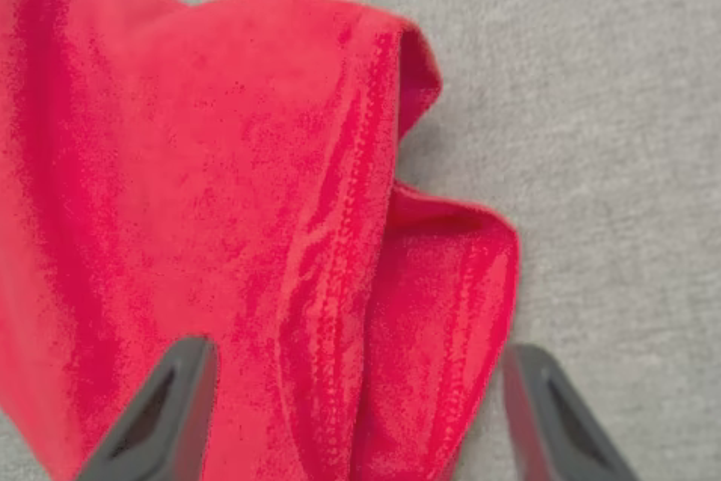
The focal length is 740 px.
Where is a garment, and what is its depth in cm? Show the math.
Position in the image: (112, 145)
Opposite edges: (17, 426), (434, 66)
Size in pixels = √((434 − 17)² + (426 − 66)²) = 551 px
Physical size ≈ 15.2 cm
Depth = focal length × physical size ÷ size in pixels = 740 × 15.2 ÷ 551 = 20.4 cm
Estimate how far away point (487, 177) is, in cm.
20.4
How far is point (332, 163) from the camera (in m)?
0.182
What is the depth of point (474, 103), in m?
0.215
